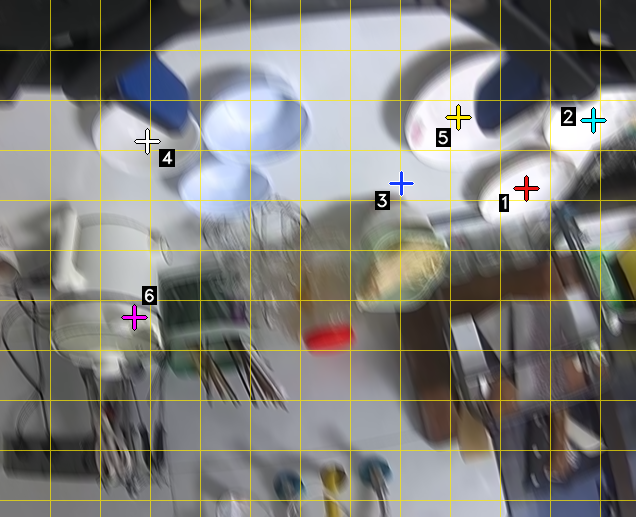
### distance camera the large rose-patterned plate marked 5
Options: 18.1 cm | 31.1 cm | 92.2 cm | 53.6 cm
53.6 cm

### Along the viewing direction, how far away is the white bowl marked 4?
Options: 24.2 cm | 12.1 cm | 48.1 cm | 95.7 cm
48.1 cm

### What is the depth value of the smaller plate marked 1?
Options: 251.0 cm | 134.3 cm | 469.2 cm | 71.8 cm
71.8 cm

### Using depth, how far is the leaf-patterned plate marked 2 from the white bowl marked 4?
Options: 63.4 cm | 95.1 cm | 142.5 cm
63.4 cm

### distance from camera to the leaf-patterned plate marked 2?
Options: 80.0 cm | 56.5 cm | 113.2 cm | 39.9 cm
56.5 cm

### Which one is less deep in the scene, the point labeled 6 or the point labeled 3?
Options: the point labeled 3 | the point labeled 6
the point labeled 6

